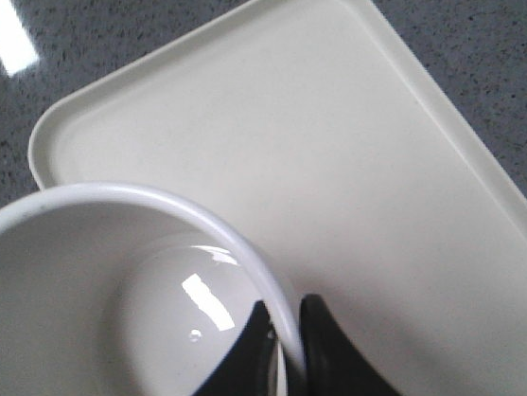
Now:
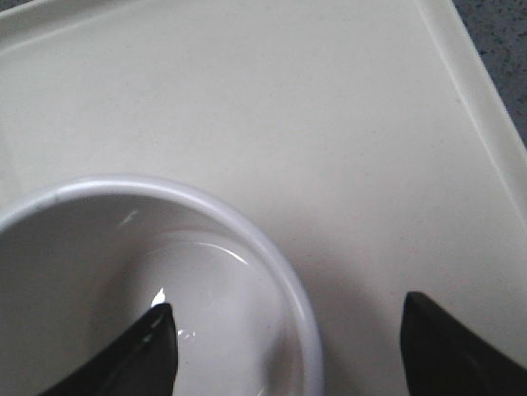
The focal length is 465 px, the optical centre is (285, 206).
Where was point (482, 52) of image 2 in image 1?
[427, 65]
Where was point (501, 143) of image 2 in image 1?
[454, 127]
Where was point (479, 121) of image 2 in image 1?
[434, 114]
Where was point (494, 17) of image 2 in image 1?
[431, 38]
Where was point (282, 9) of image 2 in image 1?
[275, 59]
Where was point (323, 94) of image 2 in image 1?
[316, 114]
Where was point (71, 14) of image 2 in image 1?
[121, 88]
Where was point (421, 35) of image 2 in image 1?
[380, 60]
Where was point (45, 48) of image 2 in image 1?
[105, 116]
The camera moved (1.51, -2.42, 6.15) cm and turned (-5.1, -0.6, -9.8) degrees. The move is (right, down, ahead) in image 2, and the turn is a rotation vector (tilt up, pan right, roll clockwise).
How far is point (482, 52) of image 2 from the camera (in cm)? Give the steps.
Match in image 1: (427, 65)
Lens distortion: small
With the camera's turn undone = (427, 65) rotated by (5.1, 0.6, 9.8) degrees = (463, 46)
Shift in x = 463 − 482 = -19 px
Pixels from centre = 463 − 285 = 178 px
Depth = (focal length × move right − pixels from centre × move ahead) ÷ shift = (465 × 1.51 − 178 × 6.15) ÷ (-19) = (702.15 − 1094.7) ÷ (-19) = -392.55 ÷ (-19) = 20.7 cm
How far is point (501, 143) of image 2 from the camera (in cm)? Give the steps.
Match in image 1: (454, 127)
Lens distortion: small
With the camera's turn undone = (454, 127) rotated by (5.1, 0.6, 9.8) degrees = (477, 115)
Shift in y = 115 − 143 = -28 px
Pixels from centre = 115 − 206 = -91 px
Depth = (focal length × move down − pixels from centre × move ahead) ÷ shift = (465 × (-2.42) − (-91) × 6.15) ÷ (-28) = (-1125.3 − (-559.65)) ÷ (-28) = -565.65 ÷ (-28) = 20.2 cm
